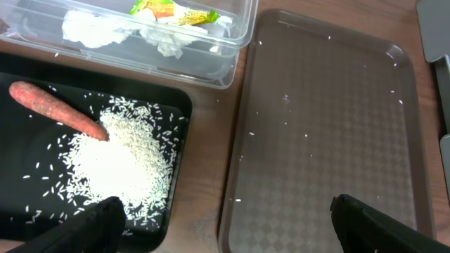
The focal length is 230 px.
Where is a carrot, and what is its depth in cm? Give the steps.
Location: (31, 97)
Edges: (11, 86), (107, 135)
Span in the image = √((107 − 11)² + (135 − 86)²) = 108 px
Physical span ≈ 12.3 cm
Distance = focal length × physical span / span in the image = 230 × 12.3 / 108 = 26.2 cm
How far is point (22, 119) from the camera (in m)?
0.277
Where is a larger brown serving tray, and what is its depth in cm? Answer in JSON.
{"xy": [328, 139], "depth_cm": 34.5}
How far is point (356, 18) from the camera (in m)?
0.440
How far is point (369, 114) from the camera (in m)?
0.373
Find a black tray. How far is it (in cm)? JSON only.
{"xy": [29, 133], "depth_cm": 27.4}
